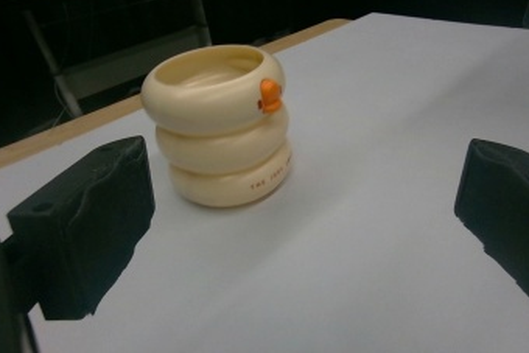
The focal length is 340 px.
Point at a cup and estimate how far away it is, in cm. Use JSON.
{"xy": [218, 126], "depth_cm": 21.6}
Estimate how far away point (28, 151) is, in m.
0.397
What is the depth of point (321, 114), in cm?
37.1
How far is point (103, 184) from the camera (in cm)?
7.3
